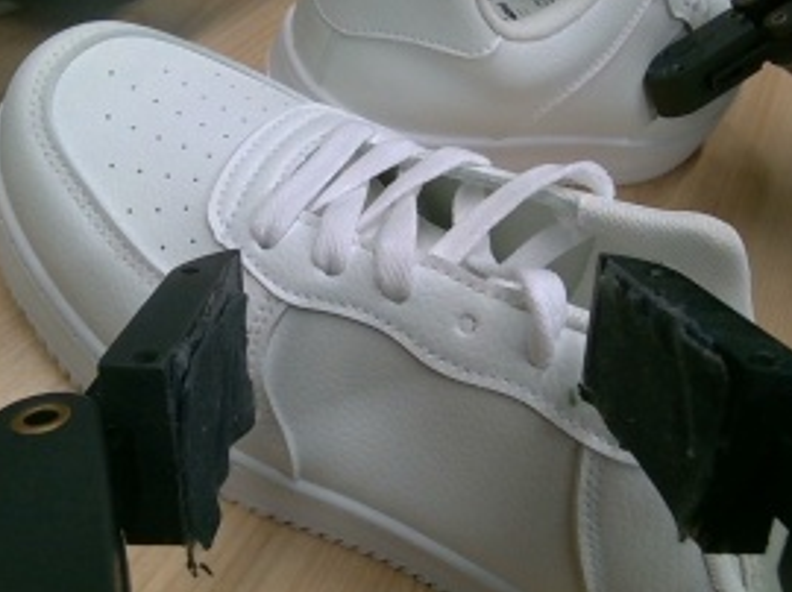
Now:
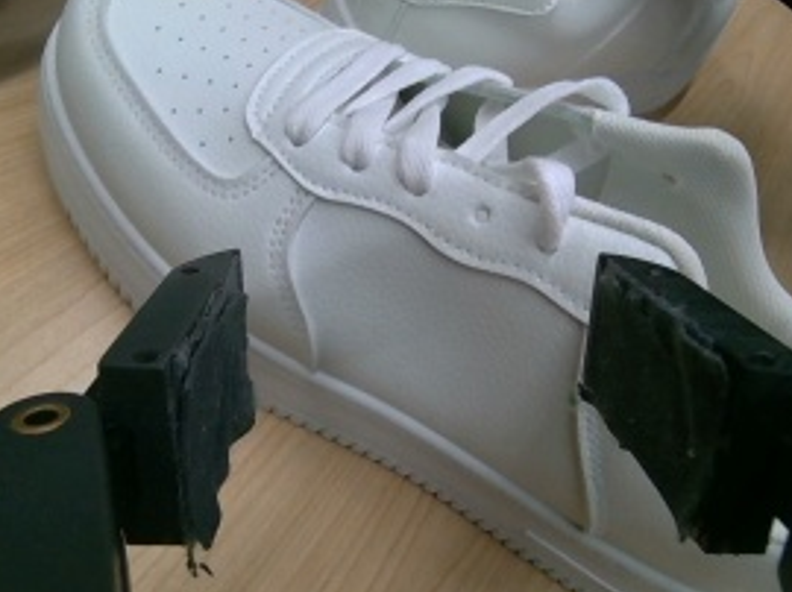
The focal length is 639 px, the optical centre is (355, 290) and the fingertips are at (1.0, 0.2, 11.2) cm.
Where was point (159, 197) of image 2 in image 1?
[119, 305]
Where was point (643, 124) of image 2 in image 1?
[632, 210]
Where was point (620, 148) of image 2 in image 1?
[606, 231]
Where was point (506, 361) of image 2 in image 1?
[498, 473]
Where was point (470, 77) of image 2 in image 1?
[448, 162]
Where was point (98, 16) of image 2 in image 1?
[42, 106]
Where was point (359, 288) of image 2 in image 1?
[338, 398]
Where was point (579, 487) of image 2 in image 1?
out of view
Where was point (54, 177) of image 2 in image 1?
[4, 273]
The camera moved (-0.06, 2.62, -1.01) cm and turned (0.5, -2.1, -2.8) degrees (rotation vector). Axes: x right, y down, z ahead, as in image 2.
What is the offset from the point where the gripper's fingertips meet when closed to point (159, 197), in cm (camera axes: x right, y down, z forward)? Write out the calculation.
In image 1: (119, 305)
Lens distortion: small
With the camera's turn undone = (119, 305) rotated by (-0.5, 2.1, 2.8) degrees = (145, 300)
Shift in y = 300 - 197 = 103 px
Pixels from centre = 300 - 290 = 10 px
Depth = (focal length * move down - pixels from centre * move ahead) / shift = (639 * 2.62 - 10 * (-1.01)) / 103 = (1674.18 - (-10.1)) / 103 = 1684.28 / 103 = 16.4 cm
Right of the camera = (x - centre x) * depth / focal length = (159 - 355) * 16.4 / 639 = -5.0 cm
Down from the camera = (y - centre y) * depth / focal length = (197 - 290) * 16.4 / 639 = -2.4 cm
From the fingertips = (right, down, depth) - fingertips = (-5.0, -2.4, 16.4) - (1.0, 0.2, 11.2) = (-6.0, -2.6, 5.2) cm
Would the fingertips close on that exact spot? no
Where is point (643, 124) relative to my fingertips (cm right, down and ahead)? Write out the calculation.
In image 1: (632, 210)
Lens distortion: small
With the camera's turn undone = (632, 210) rotated by (-0.5, 2.1, 2.8) degrees = (664, 229)
Shift in y = 229 - 124 = 105 px
Pixels from centre = 229 - 290 = -61 px
Depth = (focal length * move down - pixels from centre * move ahead) / shift = (639 * 2.62 - (-61) * (-1.01)) / 105 = (1674.18 - 61.61) / 105 = 1612.57 / 105 = 15.4 cm
Right of the camera = (x - centre x) * depth / focal length = (643 - 355) * 15.4 / 639 = 6.9 cm
Down from the camera = (y - centre y) * depth / focal length = (124 - 290) * 15.4 / 639 = -4.0 cm
From the fingertips = (right, down, depth) - fingertips = (6.9, -4.0, 15.4) - (1.0, 0.2, 11.2) = (5.9, -4.2, 4.2) cm
Would the fingertips close on that exact spot? no
